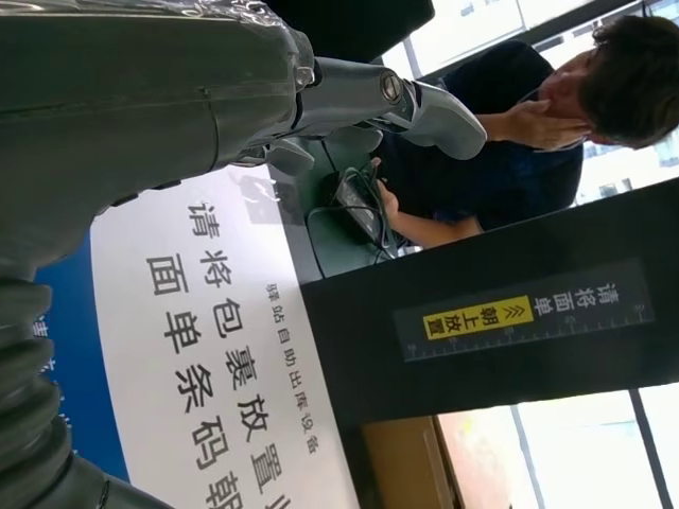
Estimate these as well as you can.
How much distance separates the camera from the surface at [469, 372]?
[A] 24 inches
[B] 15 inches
B
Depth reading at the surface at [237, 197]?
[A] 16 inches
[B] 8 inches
A
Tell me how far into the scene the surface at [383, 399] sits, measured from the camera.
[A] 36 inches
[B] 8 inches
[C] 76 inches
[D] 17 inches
D
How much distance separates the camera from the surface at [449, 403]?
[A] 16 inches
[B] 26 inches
A
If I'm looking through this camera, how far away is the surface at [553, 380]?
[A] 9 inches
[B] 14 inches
B
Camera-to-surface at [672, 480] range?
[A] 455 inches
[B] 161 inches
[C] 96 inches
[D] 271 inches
C
